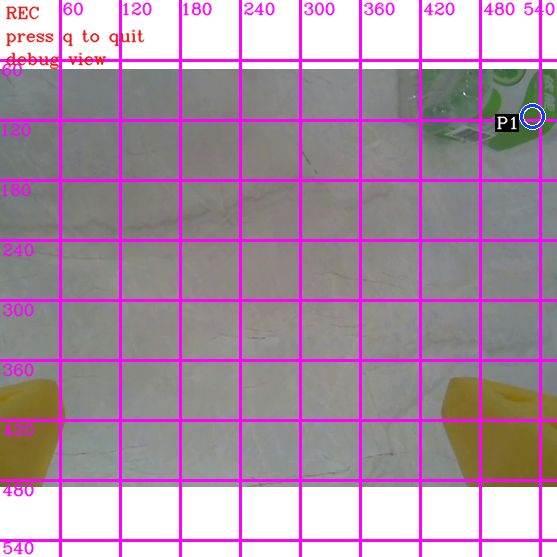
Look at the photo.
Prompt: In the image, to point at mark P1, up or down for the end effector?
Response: Up

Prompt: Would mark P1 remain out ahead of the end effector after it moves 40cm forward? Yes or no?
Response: No

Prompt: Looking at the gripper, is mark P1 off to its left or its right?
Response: Right

